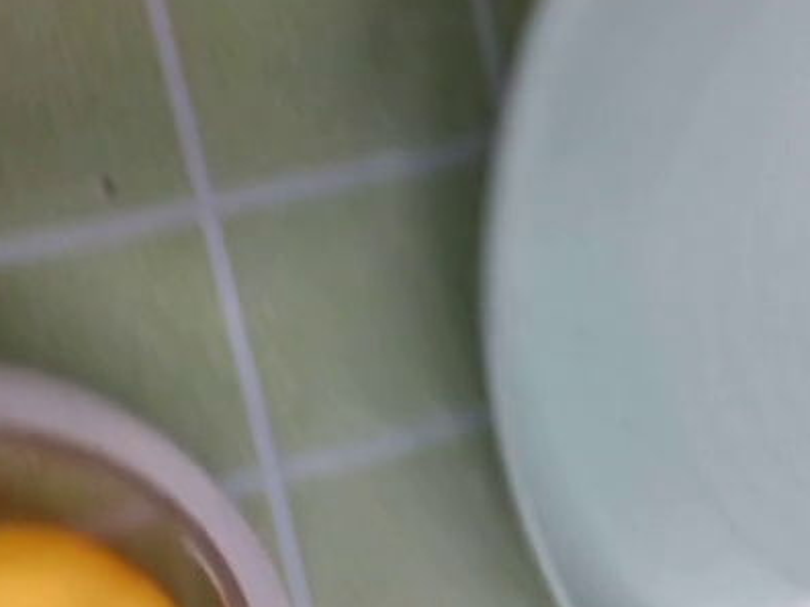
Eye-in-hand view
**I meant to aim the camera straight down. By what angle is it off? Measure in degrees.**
19

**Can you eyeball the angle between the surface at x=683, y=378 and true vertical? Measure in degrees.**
90

